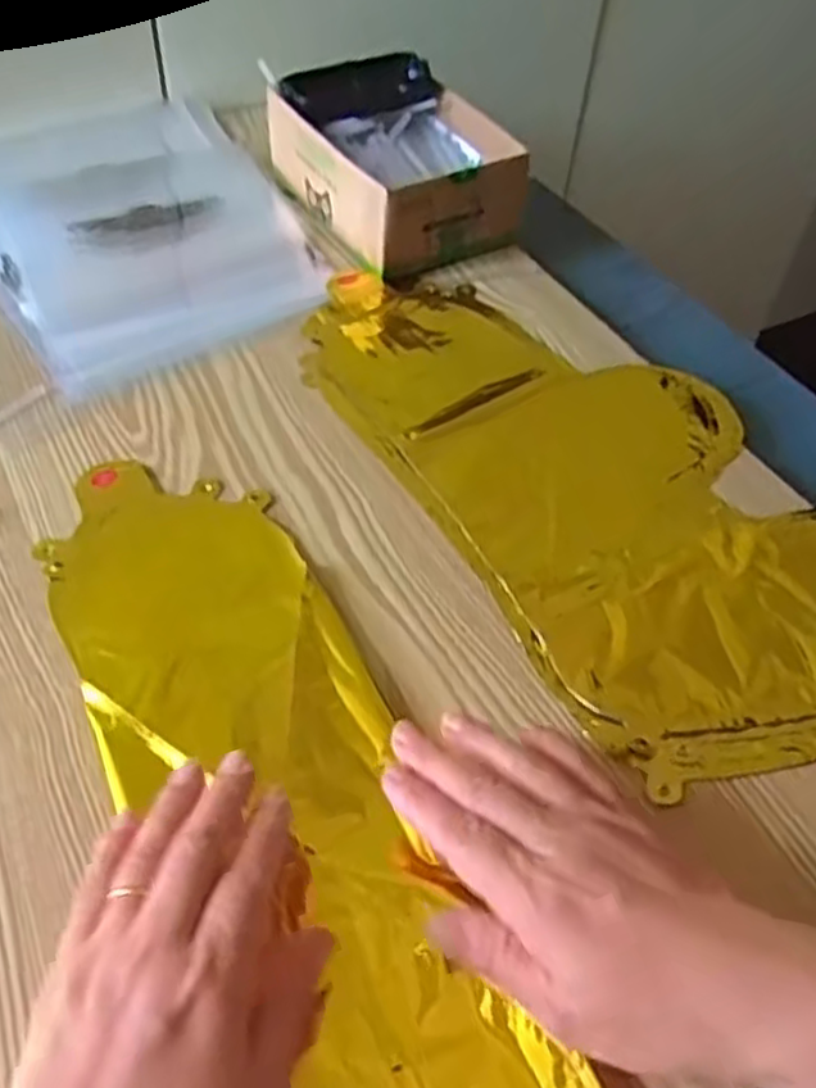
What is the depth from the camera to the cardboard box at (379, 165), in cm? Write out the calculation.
Opposite edges: (260, 60), (480, 253)
Physical size across the line of sight ≈ 22.2 cm
Size in pixels = √((480 - 260)² + (253 - 60)²) = 293 px
Focal length ≈ 890 px
Depth = focal length × physical size / size in pixels = 890 × 22.2 / 293 = 67.4 cm
